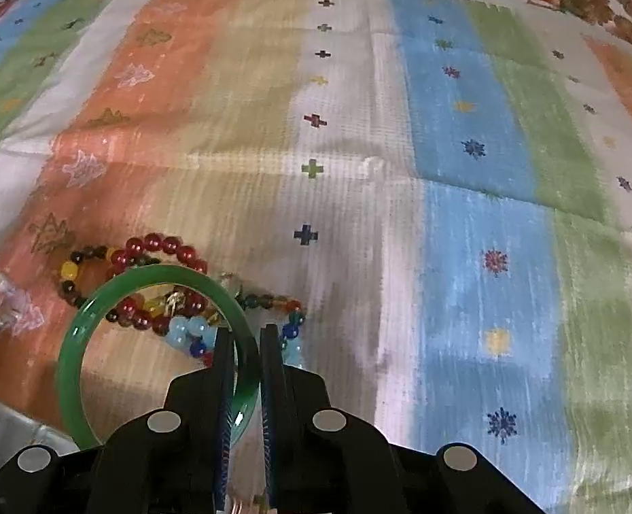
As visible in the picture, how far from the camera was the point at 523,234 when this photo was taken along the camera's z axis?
30.1 centimetres

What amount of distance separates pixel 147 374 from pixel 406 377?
0.518 feet

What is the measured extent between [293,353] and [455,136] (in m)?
0.240

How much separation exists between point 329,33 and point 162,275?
392mm

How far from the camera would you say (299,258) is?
0.279 metres

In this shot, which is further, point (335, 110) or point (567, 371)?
point (335, 110)

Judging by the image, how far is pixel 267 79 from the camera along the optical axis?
0.370m

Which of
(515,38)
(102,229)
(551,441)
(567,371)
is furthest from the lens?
(515,38)

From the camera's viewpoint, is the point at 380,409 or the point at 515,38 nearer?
the point at 380,409

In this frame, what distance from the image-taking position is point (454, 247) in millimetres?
289

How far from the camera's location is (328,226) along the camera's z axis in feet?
0.957

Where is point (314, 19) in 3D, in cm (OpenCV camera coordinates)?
(0.7, -27.6, 43.4)

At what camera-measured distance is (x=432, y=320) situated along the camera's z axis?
0.866ft

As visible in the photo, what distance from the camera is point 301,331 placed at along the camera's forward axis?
25.5 centimetres

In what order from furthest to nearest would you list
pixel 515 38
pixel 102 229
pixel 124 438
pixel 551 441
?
pixel 515 38 → pixel 102 229 → pixel 551 441 → pixel 124 438

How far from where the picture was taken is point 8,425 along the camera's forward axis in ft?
0.521

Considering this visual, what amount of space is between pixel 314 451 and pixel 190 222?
0.785 ft

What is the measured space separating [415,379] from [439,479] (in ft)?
0.603

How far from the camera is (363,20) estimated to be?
44.1 centimetres

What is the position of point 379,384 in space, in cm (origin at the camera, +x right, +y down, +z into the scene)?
(3.9, 7.5, 23.9)

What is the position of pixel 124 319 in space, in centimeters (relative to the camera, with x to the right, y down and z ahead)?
(-12.2, 4.1, 24.7)

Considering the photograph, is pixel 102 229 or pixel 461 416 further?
pixel 102 229

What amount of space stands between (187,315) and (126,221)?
9.7cm
